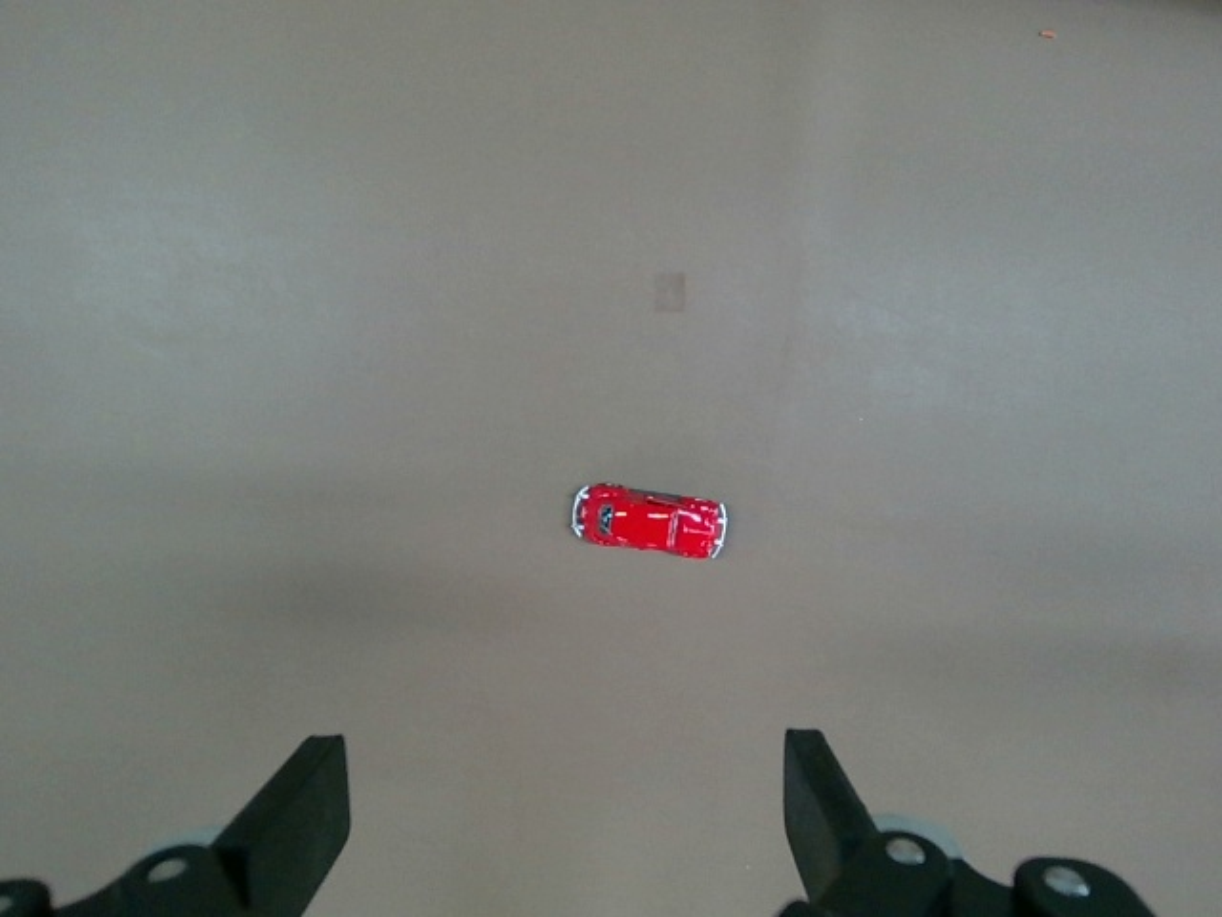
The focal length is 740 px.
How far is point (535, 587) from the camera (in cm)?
58.4
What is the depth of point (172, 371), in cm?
55.7
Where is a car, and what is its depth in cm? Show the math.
Position in the image: (613, 516)
Edge pixels: (571, 509), (724, 531)
Span in the image = sqrt((724 - 571)^2 + (531 - 509)^2) = 155 px
Physical span: about 11.8 cm
Depth = focal length * physical span / span in the image = 740 * 11.8 / 155 = 56.3 cm
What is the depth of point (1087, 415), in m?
0.57
